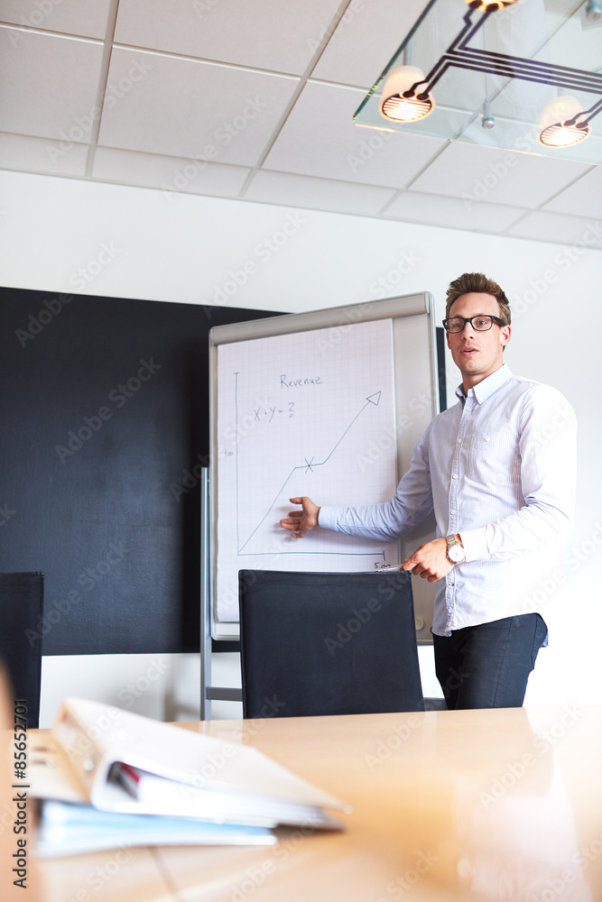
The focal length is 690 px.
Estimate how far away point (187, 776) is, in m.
0.58
